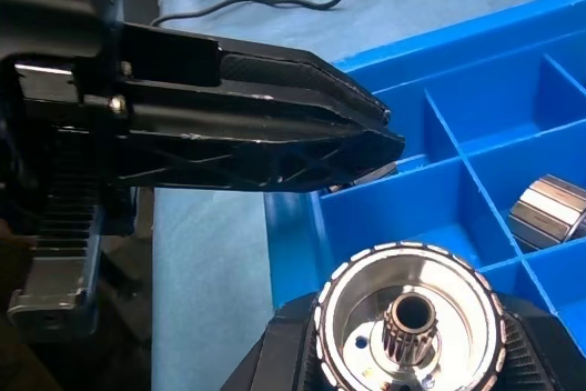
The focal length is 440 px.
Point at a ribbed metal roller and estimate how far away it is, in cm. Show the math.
Location: (443, 323)
Edges: (326, 282), (491, 387)
Size in pixels = √((491 - 326)² + (387 - 282)²) = 196 px
Physical size ≈ 3.5 cm
Depth = focal length · physical size / size in pixels = 440 · 3.5 / 196 = 7.9 cm
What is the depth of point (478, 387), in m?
0.07
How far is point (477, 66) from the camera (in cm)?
17.9
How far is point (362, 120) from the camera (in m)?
0.11
